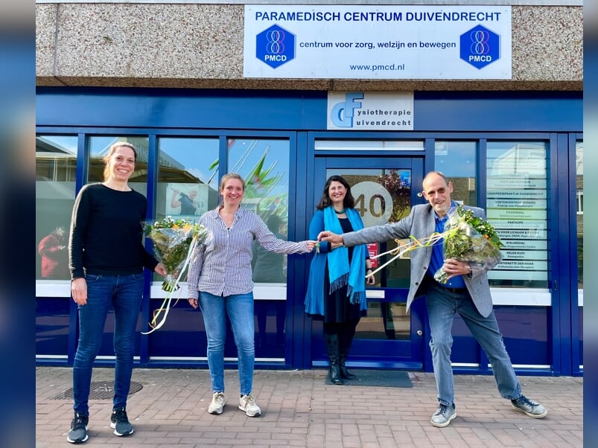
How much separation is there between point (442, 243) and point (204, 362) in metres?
3.06

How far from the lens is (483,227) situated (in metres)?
3.10

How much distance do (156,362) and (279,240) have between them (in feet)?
7.60

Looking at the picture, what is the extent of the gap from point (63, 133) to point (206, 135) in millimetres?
1691

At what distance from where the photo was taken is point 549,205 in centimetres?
471

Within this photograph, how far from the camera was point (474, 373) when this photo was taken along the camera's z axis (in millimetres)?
4632

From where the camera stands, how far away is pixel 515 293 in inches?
183

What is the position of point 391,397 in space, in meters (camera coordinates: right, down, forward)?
(0.87, 1.63, 3.88)

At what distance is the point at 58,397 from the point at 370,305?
3260 mm

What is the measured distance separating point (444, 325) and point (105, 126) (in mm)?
4270

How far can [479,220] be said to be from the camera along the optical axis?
3.15 meters

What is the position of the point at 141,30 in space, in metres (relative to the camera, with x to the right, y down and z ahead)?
(-1.75, -2.16, 4.69)

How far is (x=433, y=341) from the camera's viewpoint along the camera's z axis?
338 cm

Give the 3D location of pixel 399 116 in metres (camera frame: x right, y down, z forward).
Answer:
(1.16, -1.23, 4.74)

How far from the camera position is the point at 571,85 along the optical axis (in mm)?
4507

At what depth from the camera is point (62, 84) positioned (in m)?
4.91

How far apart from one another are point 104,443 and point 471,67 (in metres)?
4.82

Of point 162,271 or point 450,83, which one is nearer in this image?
point 162,271

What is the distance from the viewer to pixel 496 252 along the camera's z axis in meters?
3.11

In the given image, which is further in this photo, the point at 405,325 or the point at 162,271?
the point at 405,325
